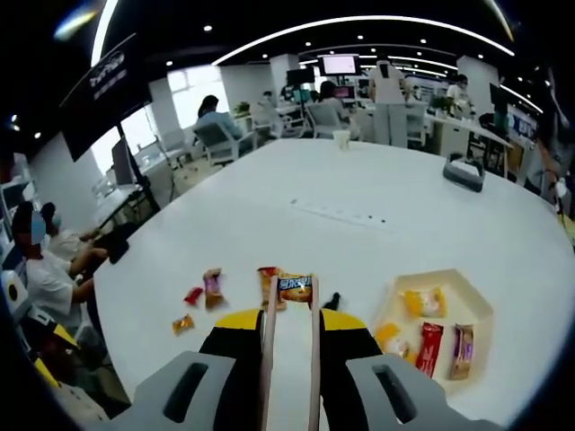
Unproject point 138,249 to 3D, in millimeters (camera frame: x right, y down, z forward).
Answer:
(-469, 83, 449)

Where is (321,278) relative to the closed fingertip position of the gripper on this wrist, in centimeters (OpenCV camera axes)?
(3.9, 3.7, 17.2)

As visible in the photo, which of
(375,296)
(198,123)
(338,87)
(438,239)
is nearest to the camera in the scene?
(375,296)

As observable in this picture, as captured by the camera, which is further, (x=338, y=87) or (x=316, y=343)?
(x=338, y=87)

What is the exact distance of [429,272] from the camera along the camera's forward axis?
22.6cm

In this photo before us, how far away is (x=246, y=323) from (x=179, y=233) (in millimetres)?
484

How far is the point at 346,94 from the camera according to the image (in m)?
2.175

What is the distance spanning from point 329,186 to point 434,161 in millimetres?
512

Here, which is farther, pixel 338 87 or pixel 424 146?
pixel 338 87

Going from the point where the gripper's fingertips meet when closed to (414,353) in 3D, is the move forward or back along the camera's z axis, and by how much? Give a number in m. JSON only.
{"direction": "forward", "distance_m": 0.031}

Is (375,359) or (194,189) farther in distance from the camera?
(194,189)

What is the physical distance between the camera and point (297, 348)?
0.702 feet

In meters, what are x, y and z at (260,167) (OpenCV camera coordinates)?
(-0.122, -0.222, 0.740)

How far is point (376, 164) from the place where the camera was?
0.607 meters

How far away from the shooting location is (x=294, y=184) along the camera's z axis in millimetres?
571

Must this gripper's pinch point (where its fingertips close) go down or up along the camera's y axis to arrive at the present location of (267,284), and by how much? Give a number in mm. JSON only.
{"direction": "down", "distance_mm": 43}

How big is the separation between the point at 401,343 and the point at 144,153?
15.869ft

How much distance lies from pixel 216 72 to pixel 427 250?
19.480 feet

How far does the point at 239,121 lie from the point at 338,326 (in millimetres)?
3777

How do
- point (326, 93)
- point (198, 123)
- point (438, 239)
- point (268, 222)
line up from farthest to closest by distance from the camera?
point (326, 93) > point (198, 123) > point (268, 222) > point (438, 239)

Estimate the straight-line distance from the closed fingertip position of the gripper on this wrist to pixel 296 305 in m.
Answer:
0.157

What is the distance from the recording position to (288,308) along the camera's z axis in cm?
26.6

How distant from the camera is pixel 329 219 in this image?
0.415 metres

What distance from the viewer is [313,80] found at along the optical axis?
284.9 centimetres

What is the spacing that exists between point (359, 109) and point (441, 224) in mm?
2303

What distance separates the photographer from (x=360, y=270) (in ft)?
0.972

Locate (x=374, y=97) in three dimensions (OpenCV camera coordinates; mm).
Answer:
(972, -1451, 1702)
